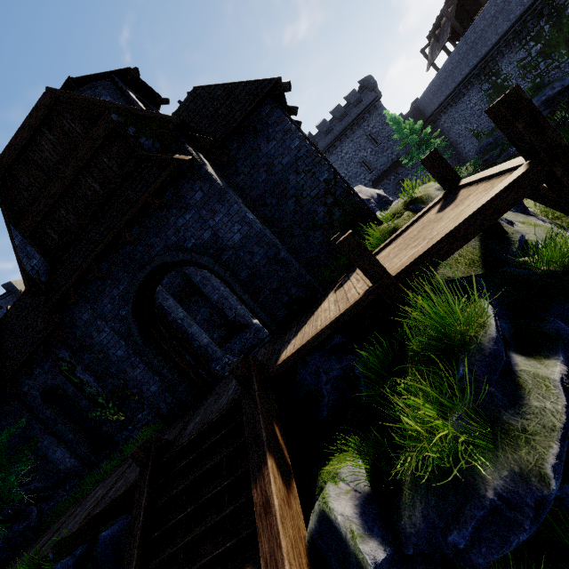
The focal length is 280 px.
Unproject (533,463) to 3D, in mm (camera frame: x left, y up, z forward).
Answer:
(-2234, -1605, 2549)

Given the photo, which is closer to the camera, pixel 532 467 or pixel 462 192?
pixel 532 467

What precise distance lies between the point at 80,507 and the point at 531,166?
14.1 m

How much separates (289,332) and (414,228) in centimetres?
397

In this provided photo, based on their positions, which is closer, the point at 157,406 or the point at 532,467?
the point at 532,467

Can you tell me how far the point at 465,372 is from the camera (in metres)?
3.15

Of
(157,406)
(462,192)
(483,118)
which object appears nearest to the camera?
(462,192)

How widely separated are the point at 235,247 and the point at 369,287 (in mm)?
4048

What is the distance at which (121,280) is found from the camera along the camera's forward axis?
27.2ft

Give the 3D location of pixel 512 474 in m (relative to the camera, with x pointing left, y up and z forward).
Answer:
(-2.05, -1.71, 2.56)

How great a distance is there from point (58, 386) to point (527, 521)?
16.3m

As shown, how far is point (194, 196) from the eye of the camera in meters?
7.54

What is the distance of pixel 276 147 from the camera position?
995 cm

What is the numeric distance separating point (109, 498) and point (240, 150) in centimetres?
1070

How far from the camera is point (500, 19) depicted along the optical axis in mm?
22031

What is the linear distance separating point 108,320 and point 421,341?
856 cm

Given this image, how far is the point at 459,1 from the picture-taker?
2656 cm

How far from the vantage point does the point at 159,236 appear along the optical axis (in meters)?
7.90

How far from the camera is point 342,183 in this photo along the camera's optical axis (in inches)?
389

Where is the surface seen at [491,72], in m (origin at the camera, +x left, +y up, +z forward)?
(-19.38, 19.88, 26.67)

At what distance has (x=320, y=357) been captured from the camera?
5.56 metres

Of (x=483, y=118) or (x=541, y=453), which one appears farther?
(x=483, y=118)

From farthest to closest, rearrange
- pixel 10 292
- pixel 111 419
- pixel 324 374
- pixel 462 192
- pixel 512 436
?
pixel 10 292, pixel 111 419, pixel 462 192, pixel 324 374, pixel 512 436
